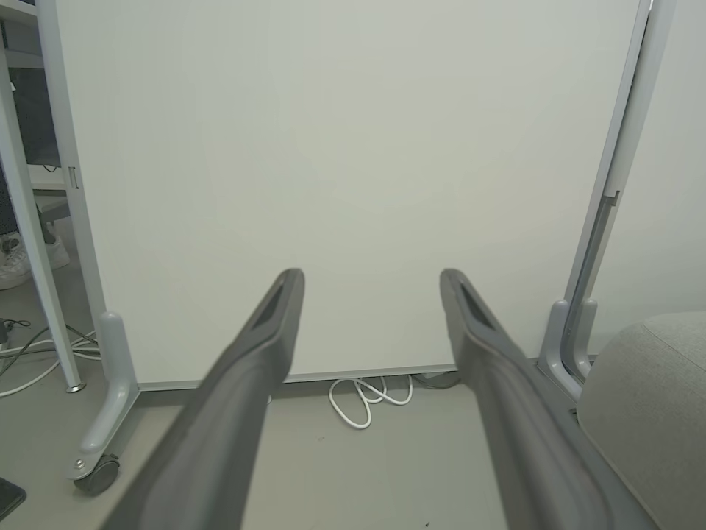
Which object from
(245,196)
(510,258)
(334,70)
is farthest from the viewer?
(510,258)

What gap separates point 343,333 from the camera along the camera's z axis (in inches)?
30.75

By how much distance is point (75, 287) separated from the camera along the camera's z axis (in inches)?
55.09

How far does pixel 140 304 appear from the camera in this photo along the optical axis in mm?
712

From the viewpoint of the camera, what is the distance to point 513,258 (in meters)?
0.754

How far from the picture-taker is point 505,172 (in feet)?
2.229

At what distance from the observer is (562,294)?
807 millimetres

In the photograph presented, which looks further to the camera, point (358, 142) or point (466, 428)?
point (466, 428)

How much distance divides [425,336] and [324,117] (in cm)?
50.5

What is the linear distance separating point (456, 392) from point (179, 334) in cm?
63.5

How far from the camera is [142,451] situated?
0.717 metres

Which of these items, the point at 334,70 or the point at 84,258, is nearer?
the point at 334,70

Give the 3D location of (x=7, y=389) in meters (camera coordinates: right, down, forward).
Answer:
(-0.798, 0.287, 0.864)

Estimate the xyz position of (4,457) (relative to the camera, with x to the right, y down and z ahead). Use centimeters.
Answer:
(-65.3, 36.2, 69.6)

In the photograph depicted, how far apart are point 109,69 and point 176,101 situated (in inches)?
4.09

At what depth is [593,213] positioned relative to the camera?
0.734 meters

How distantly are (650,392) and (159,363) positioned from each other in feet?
2.859
